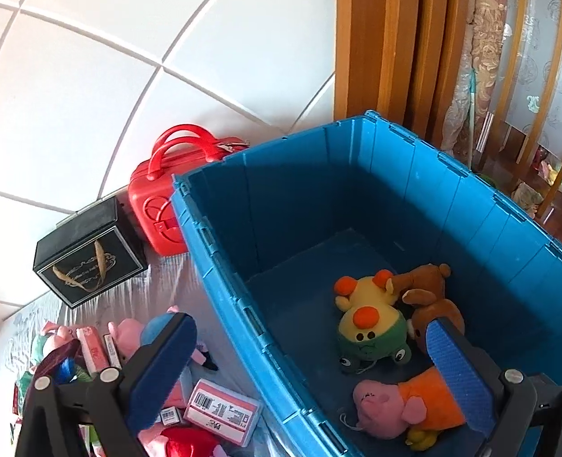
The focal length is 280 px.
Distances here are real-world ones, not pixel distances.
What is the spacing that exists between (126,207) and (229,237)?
0.35m

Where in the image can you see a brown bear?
(431, 297)

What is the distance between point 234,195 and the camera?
1.546 feet

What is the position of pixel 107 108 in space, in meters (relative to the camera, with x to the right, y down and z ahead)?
(-0.448, -0.305, 0.556)

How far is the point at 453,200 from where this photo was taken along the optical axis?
385 millimetres

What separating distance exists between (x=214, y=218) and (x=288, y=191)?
0.15 meters

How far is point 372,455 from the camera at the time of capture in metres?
0.32

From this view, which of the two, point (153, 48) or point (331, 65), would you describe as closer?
point (153, 48)

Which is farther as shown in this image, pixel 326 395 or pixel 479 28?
pixel 479 28

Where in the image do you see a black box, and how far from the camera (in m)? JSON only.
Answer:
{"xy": [89, 256], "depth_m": 0.548}

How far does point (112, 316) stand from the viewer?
575 millimetres

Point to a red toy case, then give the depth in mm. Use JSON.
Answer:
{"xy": [165, 198], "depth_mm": 554}

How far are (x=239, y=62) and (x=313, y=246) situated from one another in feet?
1.66

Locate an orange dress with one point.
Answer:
(404,410)

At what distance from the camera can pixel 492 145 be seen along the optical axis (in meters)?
1.01

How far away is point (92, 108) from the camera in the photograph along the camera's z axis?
0.53 meters

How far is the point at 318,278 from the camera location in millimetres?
573

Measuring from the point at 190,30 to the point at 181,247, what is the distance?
0.53 meters

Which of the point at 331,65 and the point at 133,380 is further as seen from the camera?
the point at 331,65

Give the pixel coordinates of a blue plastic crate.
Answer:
(399, 184)

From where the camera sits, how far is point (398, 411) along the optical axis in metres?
0.29

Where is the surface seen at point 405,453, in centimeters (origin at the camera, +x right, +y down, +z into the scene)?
(19.5, 37.1, 30.8)
